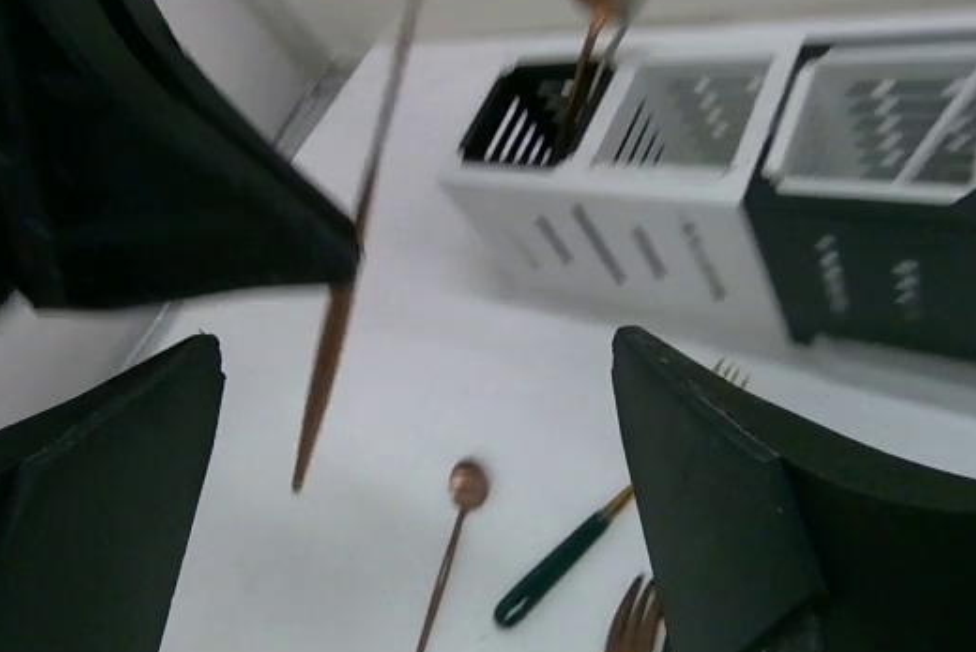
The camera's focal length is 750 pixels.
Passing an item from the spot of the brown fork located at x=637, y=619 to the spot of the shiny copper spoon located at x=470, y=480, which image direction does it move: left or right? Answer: left
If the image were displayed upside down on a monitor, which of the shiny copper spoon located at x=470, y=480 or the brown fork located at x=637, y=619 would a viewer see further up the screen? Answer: the brown fork
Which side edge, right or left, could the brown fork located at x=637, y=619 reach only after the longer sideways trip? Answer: left
